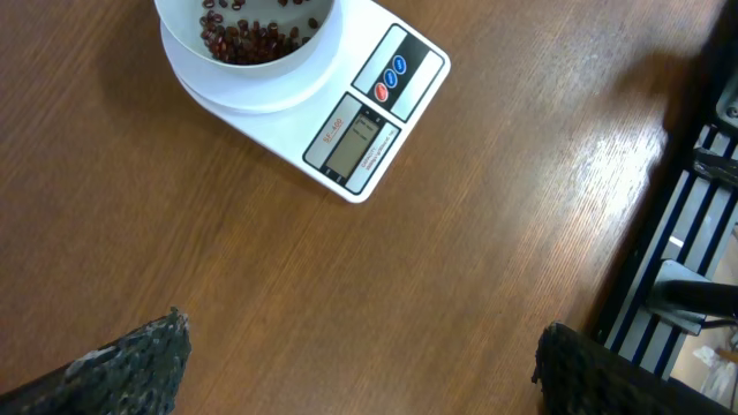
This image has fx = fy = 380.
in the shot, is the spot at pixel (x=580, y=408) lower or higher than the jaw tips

Lower.

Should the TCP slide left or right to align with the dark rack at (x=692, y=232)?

Right.

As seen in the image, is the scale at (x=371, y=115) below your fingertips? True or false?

False.

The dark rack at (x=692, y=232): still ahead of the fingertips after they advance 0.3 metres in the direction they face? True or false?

False.

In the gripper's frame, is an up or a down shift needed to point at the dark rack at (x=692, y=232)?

Down.

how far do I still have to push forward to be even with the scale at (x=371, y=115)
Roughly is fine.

24 centimetres.

